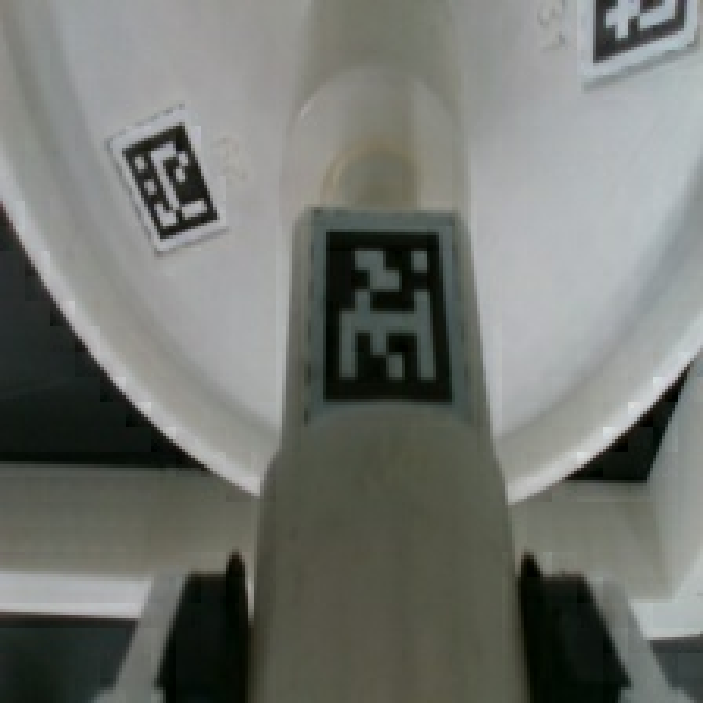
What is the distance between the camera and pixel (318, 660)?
6.4 centimetres
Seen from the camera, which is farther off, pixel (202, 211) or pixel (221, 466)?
pixel (221, 466)
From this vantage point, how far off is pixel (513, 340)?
17.1 centimetres
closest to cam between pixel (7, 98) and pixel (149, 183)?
pixel (7, 98)
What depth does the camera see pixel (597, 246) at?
15.2 centimetres
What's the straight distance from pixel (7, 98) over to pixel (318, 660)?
11.6 centimetres
